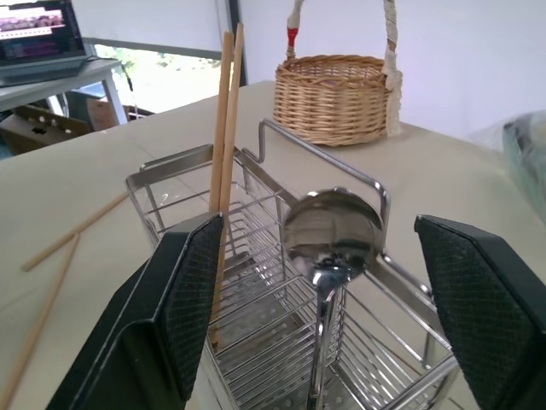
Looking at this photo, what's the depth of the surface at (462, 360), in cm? roughly 7.7 centimetres
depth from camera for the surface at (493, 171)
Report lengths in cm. roughly 47.1 centimetres
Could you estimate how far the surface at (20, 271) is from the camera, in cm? roughly 36.2 centimetres
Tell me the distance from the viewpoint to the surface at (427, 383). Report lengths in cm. roughly 13.0 centimetres
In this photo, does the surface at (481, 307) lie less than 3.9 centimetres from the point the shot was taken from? no
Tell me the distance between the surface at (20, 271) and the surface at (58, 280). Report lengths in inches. roughly 2.1 inches
